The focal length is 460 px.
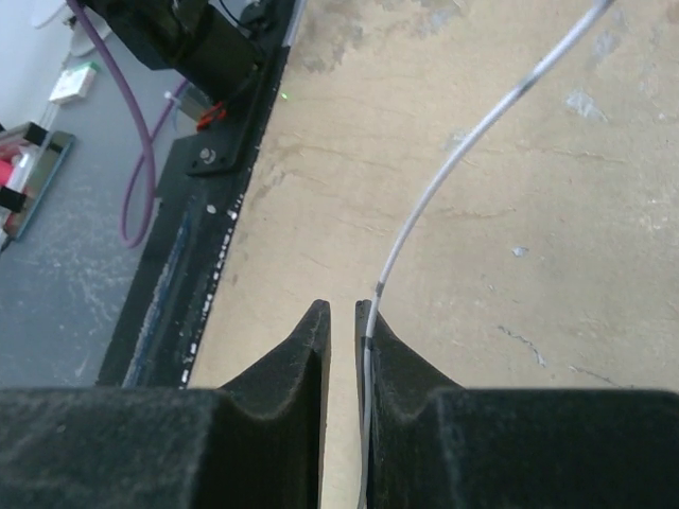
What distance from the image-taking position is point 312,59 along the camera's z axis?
0.398m

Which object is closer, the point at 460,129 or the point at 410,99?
the point at 460,129

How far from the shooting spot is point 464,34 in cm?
30.8

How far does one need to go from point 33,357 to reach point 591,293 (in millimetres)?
519

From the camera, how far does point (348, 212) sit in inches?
12.19

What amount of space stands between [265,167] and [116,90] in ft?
1.199

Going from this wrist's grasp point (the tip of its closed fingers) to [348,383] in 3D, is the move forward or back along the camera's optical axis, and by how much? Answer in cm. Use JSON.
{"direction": "forward", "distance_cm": 11.2}

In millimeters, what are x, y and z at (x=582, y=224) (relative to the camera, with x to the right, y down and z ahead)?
(117, -14, 219)

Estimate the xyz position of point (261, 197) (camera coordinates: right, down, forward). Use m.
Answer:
(-0.062, -0.045, 0.369)

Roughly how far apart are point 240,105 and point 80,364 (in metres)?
0.277

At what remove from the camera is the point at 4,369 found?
507mm

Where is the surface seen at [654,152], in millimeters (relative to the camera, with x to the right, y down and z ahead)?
(147, -48, 212)

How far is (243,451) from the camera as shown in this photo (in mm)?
45

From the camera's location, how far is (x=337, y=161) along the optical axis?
0.334m

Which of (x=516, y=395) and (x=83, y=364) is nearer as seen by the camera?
(x=516, y=395)

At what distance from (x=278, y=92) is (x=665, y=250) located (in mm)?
323

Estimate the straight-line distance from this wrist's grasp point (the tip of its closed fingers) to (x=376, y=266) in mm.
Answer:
133

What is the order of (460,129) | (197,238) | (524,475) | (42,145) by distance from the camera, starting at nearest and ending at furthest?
(524,475)
(460,129)
(197,238)
(42,145)

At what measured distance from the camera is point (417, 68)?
0.322 meters

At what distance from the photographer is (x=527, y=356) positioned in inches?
8.32

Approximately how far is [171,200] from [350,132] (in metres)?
0.196

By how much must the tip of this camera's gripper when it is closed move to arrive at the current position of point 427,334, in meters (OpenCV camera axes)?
(0.046, 0.025, 0.095)

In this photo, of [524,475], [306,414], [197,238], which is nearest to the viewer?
[524,475]

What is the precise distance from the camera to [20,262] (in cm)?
59.3

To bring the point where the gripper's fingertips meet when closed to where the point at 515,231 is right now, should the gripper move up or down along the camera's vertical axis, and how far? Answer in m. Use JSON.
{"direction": "up", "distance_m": 0.029}

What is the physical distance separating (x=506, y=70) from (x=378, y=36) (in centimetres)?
12.3

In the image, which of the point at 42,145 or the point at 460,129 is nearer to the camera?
the point at 460,129
